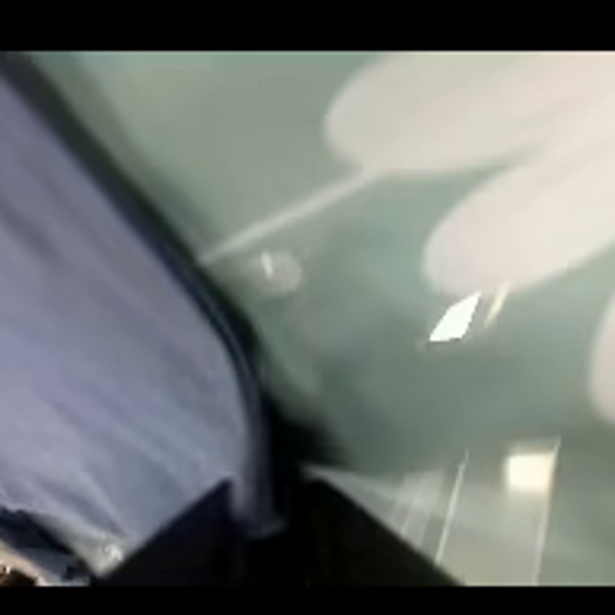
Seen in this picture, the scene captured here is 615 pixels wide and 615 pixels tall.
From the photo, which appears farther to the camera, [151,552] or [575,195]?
[151,552]

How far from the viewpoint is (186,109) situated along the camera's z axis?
5.01 inches

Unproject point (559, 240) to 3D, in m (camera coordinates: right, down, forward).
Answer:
(0.035, -0.009, 0.107)

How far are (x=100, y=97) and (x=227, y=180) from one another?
0.028 m

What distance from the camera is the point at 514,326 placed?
0.402 feet

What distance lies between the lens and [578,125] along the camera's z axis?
0.306 ft

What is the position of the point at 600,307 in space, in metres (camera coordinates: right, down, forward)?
(0.043, 0.000, 0.112)

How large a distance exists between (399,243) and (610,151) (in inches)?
1.45

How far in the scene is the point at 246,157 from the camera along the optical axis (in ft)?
0.423

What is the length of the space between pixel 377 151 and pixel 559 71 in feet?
0.096

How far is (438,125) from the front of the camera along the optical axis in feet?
0.339

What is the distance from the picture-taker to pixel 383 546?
0.478 feet

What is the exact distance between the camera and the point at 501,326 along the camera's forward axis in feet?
0.407

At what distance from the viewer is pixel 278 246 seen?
5.54 inches

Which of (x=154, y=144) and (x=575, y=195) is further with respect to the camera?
(x=154, y=144)

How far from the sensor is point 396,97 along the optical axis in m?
0.104

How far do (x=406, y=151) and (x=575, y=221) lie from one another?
0.025 metres

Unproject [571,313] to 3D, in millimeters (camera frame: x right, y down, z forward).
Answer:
(41, 1, 115)

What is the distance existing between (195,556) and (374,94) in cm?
9.1
